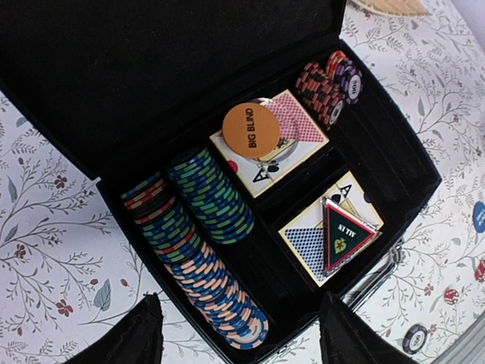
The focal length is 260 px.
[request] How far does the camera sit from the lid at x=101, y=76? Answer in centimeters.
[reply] Maybe 14.3cm.
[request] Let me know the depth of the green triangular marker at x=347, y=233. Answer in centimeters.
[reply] About 21.3cm from the camera.
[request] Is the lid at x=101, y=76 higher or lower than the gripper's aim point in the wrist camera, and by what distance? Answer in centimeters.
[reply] Just 8.6cm up.
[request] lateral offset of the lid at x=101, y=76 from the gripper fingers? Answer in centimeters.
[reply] It's 9.1cm left.
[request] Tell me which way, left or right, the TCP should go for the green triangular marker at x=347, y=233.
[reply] I'd say right.
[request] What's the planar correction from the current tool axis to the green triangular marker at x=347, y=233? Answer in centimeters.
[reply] It's 9.4cm right and 4.9cm down in the gripper's frame.
